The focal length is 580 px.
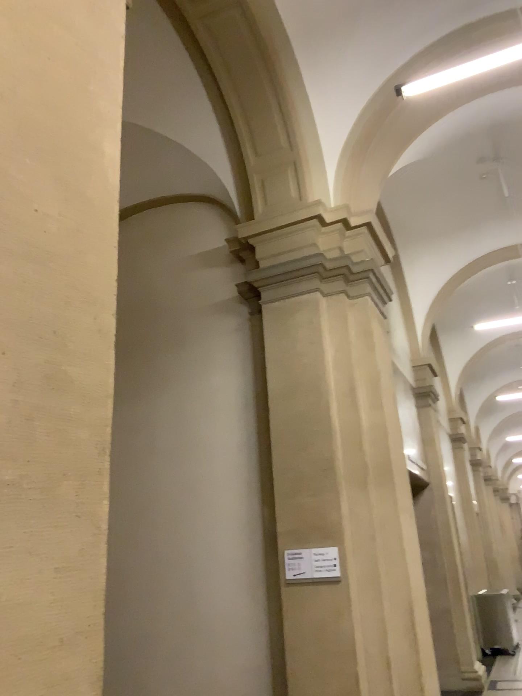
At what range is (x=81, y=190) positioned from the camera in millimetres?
1607

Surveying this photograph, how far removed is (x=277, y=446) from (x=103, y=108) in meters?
3.41

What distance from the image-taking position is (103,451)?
1.45m

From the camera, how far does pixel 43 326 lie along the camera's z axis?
136cm

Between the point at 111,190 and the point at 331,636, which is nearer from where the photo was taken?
the point at 111,190

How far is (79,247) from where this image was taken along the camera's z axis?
1539 mm

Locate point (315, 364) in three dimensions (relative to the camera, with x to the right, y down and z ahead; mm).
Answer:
(449, 153, 4891)

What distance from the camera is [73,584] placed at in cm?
128

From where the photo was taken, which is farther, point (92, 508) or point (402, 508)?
point (402, 508)

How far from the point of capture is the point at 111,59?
1.88 m

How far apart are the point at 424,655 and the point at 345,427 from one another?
5.73 feet

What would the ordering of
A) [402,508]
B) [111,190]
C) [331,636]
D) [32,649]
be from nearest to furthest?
[32,649], [111,190], [331,636], [402,508]

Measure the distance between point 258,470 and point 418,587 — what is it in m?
1.54

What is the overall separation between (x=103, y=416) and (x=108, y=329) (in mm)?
247

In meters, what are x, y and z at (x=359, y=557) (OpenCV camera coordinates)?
(0.73, 1.60, 4.41)

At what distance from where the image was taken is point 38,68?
5.06 feet

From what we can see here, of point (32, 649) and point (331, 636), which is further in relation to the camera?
point (331, 636)

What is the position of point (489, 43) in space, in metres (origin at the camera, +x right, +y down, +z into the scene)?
(1.32, -1.75, 3.36)

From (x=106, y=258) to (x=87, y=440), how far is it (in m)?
0.52

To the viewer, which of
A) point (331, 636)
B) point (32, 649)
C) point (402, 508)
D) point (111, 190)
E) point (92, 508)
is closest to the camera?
point (32, 649)

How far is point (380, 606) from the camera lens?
4.32m

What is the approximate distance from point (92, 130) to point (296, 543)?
355 centimetres

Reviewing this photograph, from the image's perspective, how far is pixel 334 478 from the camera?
180 inches
